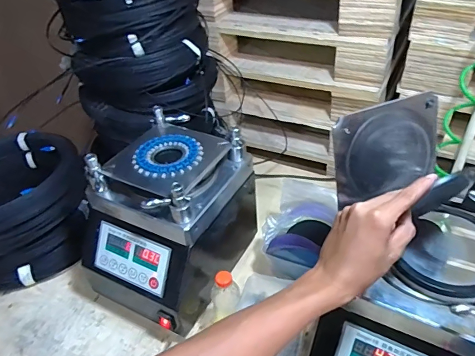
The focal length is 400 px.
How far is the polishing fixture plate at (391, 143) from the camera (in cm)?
56.4
